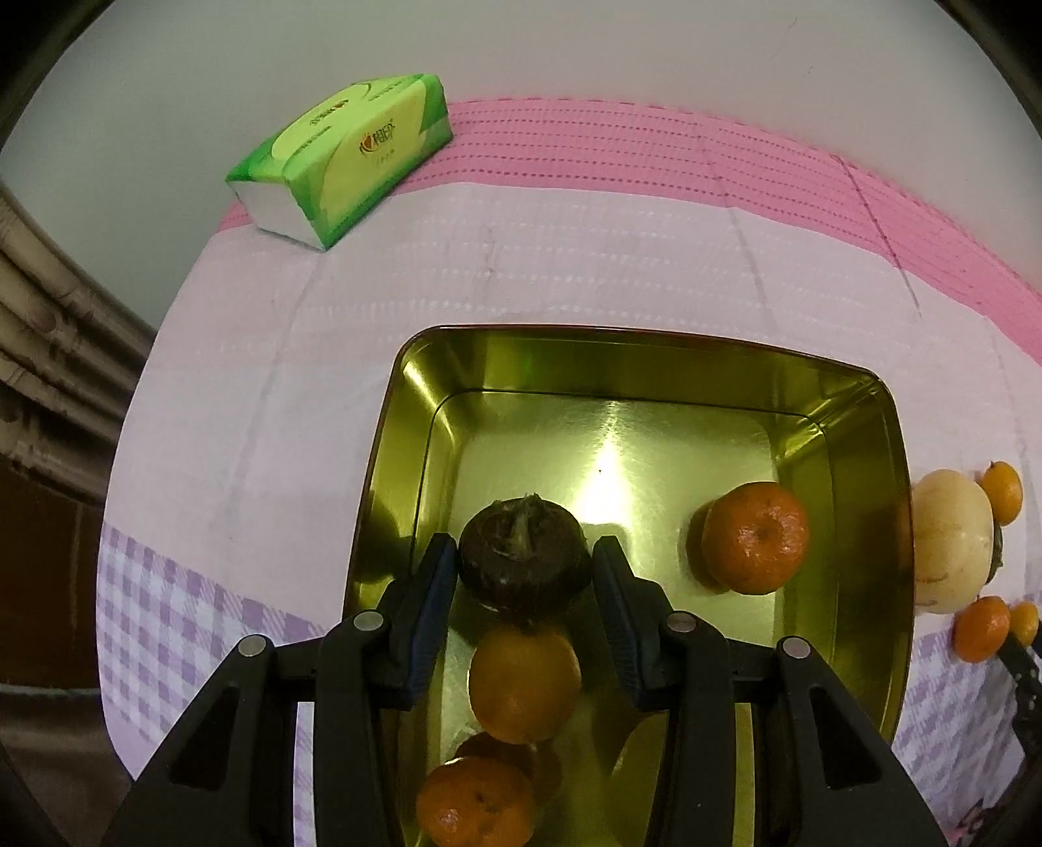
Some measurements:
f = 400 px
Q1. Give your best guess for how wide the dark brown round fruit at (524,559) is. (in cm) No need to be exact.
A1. I'd put it at 4 centimetres.

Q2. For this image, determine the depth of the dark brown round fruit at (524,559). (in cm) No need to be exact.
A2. Approximately 11 centimetres.

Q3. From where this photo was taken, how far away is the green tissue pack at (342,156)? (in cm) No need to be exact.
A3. Somewhere near 17 centimetres.

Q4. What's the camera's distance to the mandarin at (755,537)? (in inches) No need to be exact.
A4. Close to 4 inches.

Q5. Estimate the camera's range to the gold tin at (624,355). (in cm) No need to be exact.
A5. It's roughly 12 centimetres from the lens.

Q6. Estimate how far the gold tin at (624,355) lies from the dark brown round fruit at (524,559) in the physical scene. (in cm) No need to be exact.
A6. It's about 7 centimetres.

